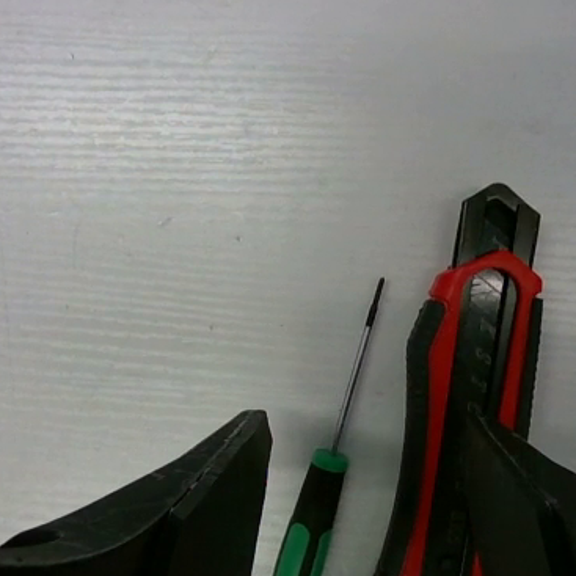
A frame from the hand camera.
Question: The arm must reach the thin screwdriver at 294,568, starting from the red knife at 451,438; which direction across the image is that, right or left?
Answer: left

Question: To wedge a folded napkin into the gap between the thin screwdriver at 294,568 and the red knife at 451,438, which side of the red knife at 451,438 should it go against, from the camera's view: right or left?
Answer: left

Question: Rejecting the object shown lower in the frame, which of the red knife at 451,438 or the thin screwdriver at 294,568 would be chosen?
Answer: the red knife

